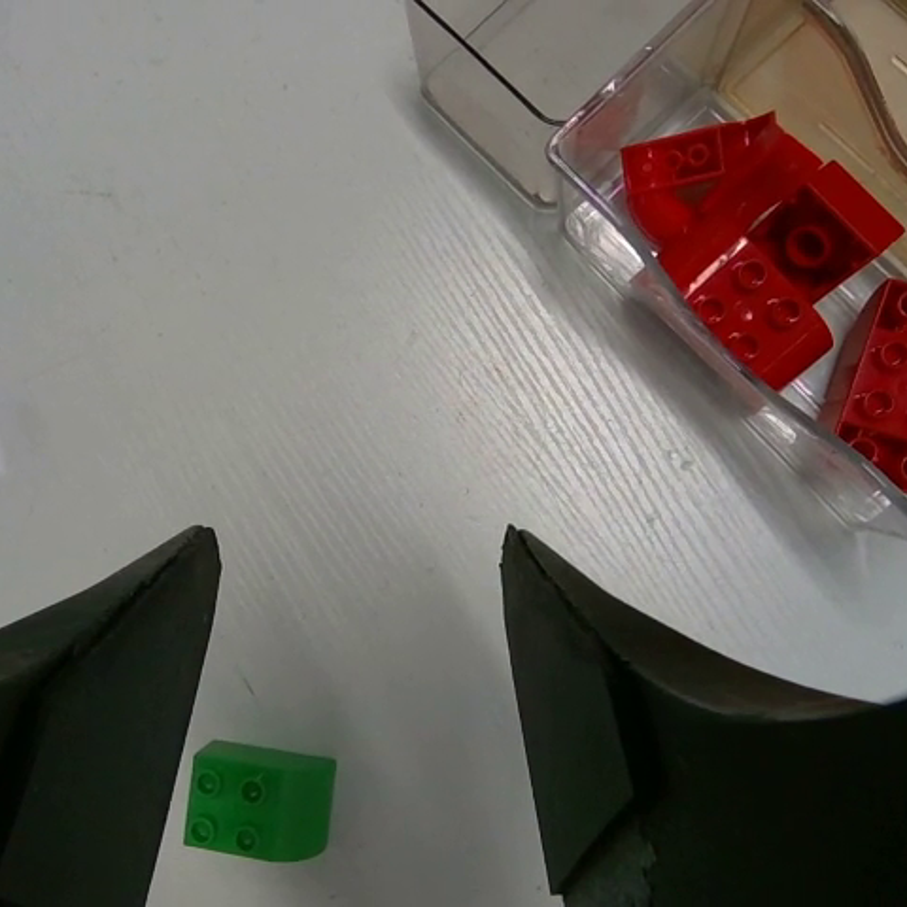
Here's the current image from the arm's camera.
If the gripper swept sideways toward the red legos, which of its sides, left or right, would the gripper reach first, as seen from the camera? Left
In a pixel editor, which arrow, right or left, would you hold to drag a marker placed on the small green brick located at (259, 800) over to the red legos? Right
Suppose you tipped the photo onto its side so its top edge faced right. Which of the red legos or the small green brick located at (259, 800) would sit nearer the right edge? The red legos
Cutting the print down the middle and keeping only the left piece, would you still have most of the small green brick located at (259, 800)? Yes
